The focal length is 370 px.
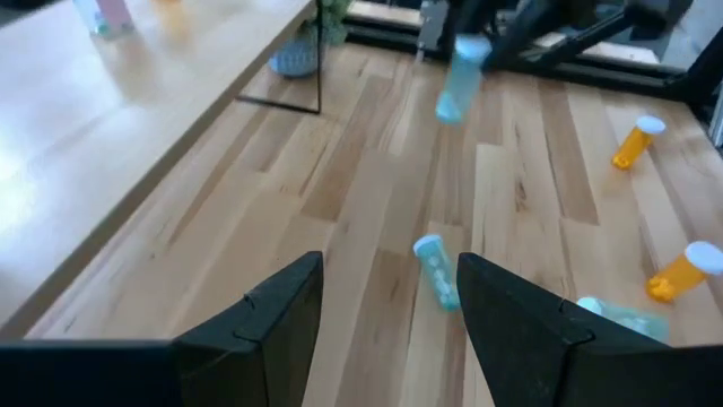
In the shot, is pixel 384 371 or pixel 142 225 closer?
pixel 384 371

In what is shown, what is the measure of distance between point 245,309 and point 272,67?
20.24 inches

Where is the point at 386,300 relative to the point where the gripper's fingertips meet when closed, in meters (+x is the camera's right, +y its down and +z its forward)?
(0.009, 0.060, 0.200)

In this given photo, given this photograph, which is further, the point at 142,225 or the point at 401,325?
the point at 142,225

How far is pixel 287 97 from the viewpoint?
49.6 centimetres

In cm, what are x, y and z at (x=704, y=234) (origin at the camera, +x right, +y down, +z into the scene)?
(35.7, 2.9, 38.0)

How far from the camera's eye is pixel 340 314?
298 mm

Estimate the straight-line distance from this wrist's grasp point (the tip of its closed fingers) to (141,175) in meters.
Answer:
0.150

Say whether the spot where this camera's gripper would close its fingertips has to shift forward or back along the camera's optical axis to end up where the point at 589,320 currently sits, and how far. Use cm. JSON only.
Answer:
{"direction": "back", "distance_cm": 4.3}

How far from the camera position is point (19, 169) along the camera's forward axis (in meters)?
0.184

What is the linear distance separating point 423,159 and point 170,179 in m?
0.279

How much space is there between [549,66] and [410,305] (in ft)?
1.557

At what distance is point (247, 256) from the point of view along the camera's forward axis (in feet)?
1.079

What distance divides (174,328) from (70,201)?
0.478ft

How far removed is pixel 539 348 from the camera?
0.068 meters

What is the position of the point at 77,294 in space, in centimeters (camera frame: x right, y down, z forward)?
(-23.2, 7.1, 29.3)

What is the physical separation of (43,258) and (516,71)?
62.4 centimetres

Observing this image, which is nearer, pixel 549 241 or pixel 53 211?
pixel 53 211

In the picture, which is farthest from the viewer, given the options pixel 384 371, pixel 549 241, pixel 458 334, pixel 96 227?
pixel 549 241

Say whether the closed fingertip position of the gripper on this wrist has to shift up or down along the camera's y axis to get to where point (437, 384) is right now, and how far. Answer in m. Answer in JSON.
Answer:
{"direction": "down", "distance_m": 0.112}

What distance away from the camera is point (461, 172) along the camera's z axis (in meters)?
0.420

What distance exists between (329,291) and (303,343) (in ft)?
0.773

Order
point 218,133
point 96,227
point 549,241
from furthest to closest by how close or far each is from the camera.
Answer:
point 218,133, point 549,241, point 96,227

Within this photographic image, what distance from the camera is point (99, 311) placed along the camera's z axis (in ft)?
0.938

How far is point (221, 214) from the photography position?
35.8 cm

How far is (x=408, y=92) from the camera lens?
1.729 ft

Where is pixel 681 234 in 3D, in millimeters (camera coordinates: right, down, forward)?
(332, 29, 378)
